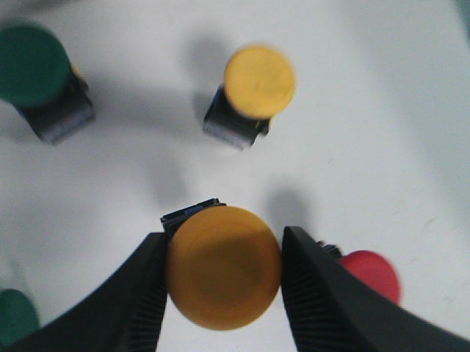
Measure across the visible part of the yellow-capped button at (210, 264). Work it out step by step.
Physical span ≈ 3.5 cm
Opposite edges: (165, 268), (280, 260)
Span in the image = √((280 − 165)² + (268 − 260)²) = 115 px
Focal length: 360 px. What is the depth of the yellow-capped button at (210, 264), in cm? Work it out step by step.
Distance from the camera = focal length × physical span ÷ span in the image = 360 × 3.5 ÷ 115 = 11.0 cm
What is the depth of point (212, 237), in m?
0.11
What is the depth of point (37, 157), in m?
0.24
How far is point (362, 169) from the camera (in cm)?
28.9
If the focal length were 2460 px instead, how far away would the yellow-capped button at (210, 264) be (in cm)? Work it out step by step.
Distance from the camera = focal length × physical span ÷ span in the image = 2460 × 3.5 ÷ 115 = 74.9 cm
